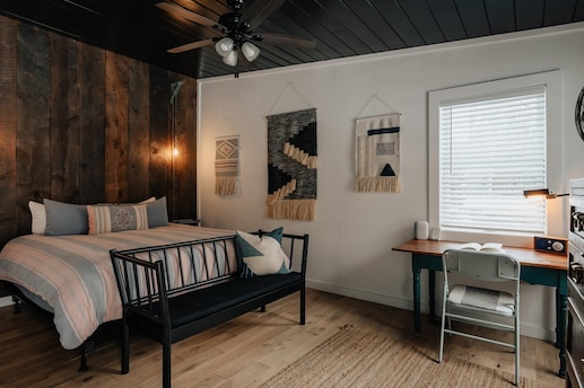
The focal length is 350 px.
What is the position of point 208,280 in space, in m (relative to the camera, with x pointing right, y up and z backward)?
(-0.67, -0.69, -2.79)

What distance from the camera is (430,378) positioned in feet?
7.59

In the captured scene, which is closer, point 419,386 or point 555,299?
point 419,386

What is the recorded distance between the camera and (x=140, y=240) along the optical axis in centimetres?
295

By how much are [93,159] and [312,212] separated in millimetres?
2565

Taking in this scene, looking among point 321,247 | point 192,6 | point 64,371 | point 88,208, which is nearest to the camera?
point 64,371

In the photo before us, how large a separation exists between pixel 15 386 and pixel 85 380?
388 millimetres

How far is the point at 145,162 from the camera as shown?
14.5 feet

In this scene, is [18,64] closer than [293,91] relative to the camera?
Yes

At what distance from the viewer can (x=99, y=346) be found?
2.57 meters

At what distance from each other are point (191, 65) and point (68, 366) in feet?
11.7

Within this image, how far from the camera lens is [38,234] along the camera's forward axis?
320cm

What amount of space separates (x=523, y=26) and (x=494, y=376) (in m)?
2.69

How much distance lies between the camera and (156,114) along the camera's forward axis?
15.0 ft

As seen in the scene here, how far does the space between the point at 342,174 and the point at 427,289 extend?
1.43m

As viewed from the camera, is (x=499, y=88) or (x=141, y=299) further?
(x=499, y=88)

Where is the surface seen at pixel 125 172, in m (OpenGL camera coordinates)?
(-2.03, 0.27, -4.20)

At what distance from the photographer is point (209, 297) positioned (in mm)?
2388

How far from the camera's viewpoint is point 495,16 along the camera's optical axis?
2.85 metres

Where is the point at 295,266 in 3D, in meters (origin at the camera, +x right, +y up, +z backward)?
(0.03, -0.88, -4.32)

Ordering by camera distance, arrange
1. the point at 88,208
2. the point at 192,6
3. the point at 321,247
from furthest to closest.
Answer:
the point at 321,247 > the point at 88,208 > the point at 192,6

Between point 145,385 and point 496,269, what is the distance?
7.54 feet

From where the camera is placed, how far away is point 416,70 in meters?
3.52
